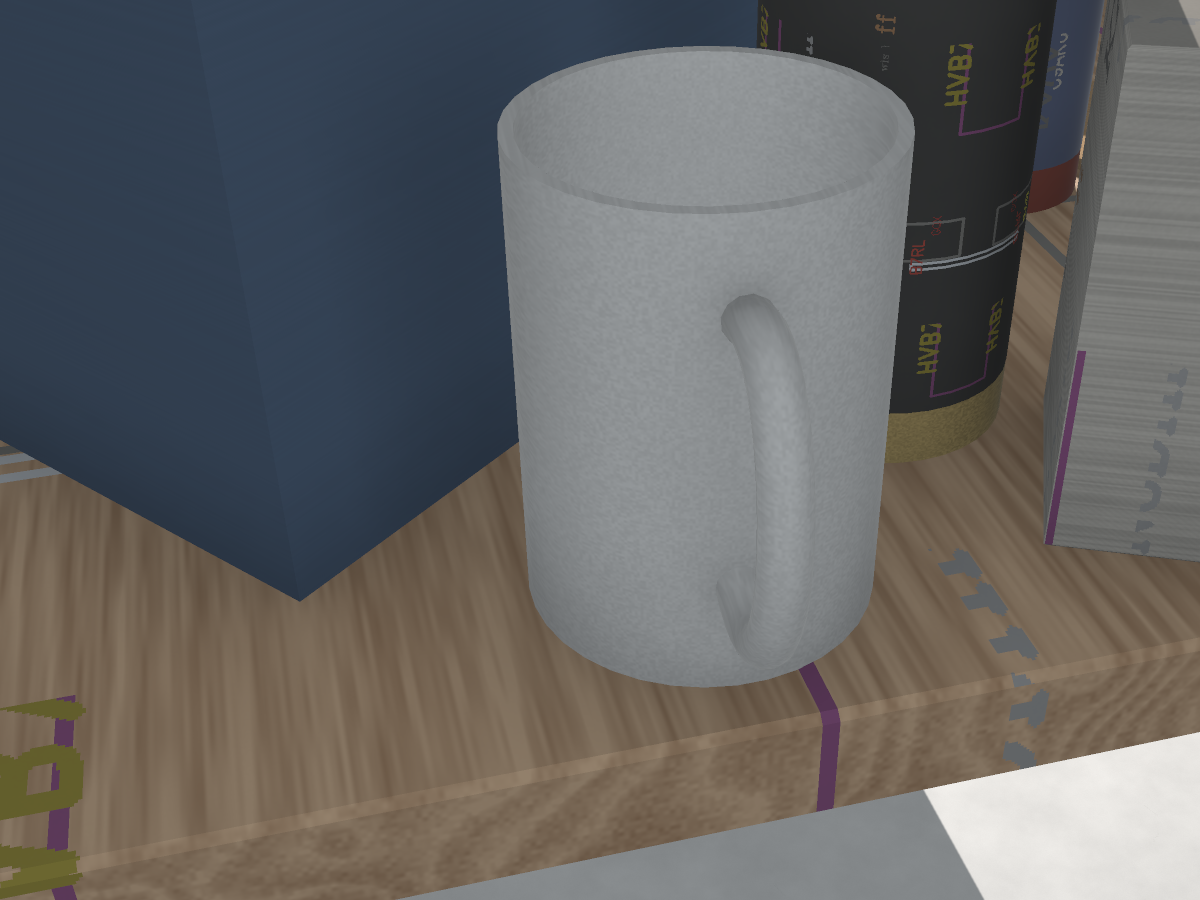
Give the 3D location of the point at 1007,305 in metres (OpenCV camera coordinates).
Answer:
(0.101, -0.036, 0.387)

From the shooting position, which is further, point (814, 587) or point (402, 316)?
point (402, 316)

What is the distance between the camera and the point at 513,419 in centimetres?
40.2

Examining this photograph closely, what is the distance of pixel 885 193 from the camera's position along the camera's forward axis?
0.282 meters

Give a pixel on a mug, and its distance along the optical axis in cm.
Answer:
[668, 363], 28.5 cm

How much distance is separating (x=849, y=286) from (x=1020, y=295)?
19.5 centimetres

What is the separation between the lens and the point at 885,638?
341 millimetres

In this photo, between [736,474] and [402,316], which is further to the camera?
[402,316]

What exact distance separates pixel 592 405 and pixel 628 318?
23 millimetres

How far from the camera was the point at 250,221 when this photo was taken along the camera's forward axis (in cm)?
30.6

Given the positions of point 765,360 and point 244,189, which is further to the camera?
point 244,189

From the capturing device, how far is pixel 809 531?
26.4 cm

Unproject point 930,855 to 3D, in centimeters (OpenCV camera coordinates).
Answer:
(27.6, 33.8, 130.5)

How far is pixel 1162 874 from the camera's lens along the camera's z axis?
1282 mm

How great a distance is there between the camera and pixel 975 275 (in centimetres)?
36.9

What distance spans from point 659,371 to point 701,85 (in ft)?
0.262

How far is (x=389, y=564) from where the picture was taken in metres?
0.367

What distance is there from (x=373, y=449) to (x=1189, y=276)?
0.181 meters
